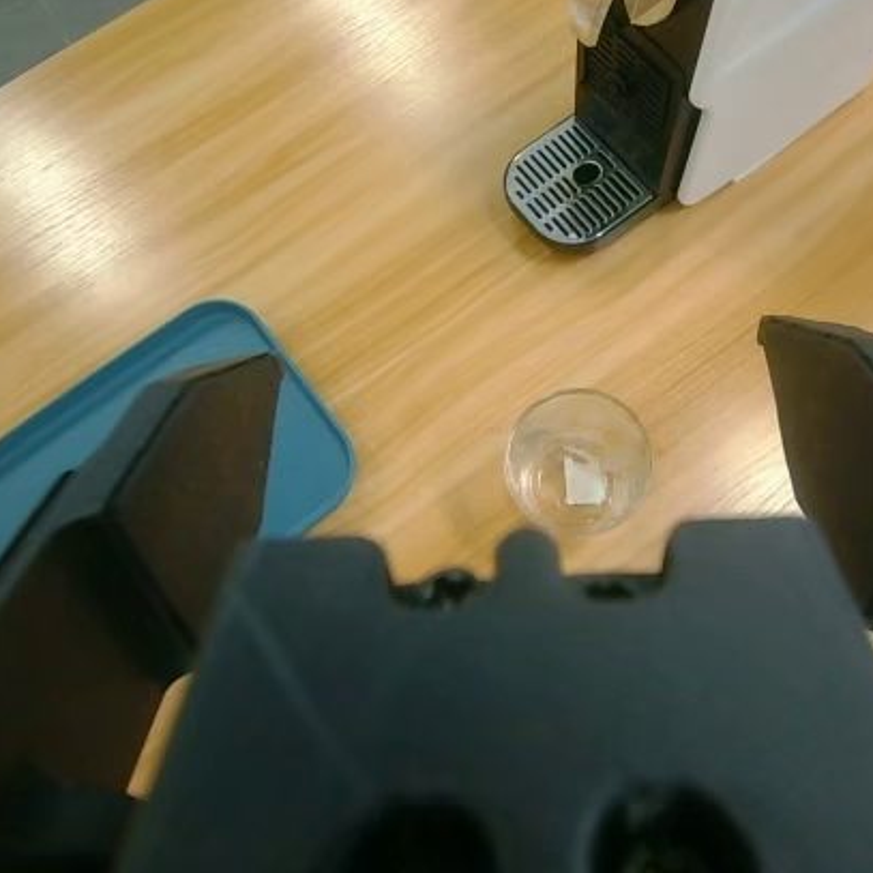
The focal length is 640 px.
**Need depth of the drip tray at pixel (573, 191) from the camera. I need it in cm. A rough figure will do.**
Around 42 cm.

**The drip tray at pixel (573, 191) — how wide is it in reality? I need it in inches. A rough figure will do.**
Around 3 in.

